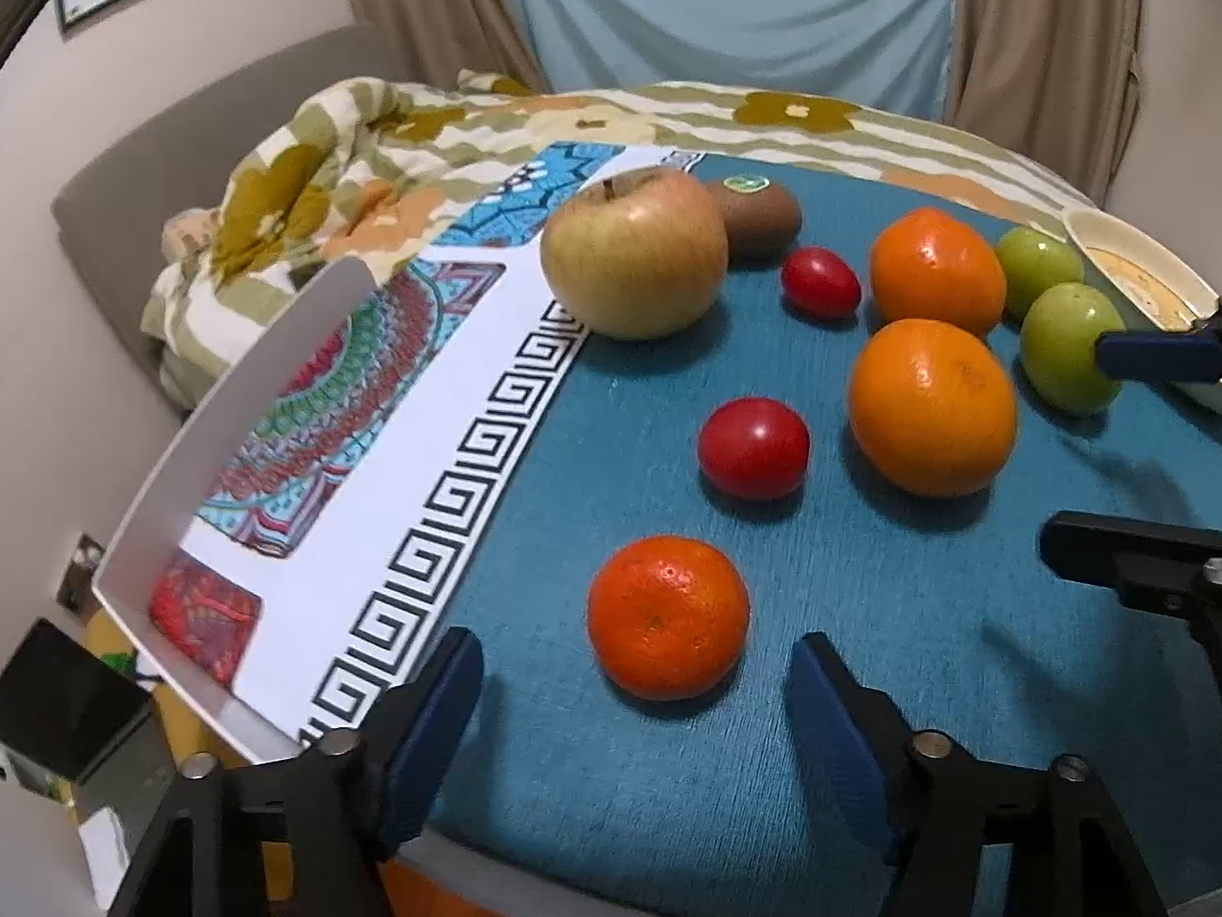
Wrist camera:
Compared with the apple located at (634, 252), is the red cherry tomato located at (753, 441) the object that calls for a narrower grip from the robot hand?
yes
Which would leave less of the scene visible when the robot holds it up to its camera, the apple or the red cherry tomato located at (753, 441)?
the apple
Pulling a blind down over this picture from the top, which disappears first: the apple or the large orange located at (668, 612)?
the apple
